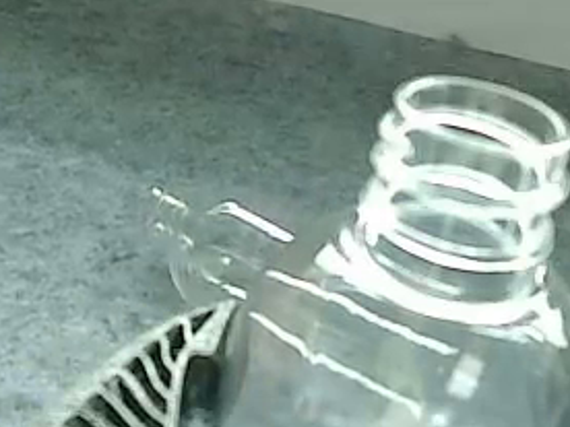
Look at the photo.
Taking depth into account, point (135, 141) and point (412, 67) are 14.3cm apart.
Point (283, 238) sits 33.1cm from the camera.
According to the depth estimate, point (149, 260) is 31.3cm from the camera.
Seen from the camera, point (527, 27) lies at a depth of 44.7cm.
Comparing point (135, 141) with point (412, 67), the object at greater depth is point (412, 67).
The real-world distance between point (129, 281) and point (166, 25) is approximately 17.6cm.
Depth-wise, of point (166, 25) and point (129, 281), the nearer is point (129, 281).
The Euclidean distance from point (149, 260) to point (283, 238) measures 4.8cm.
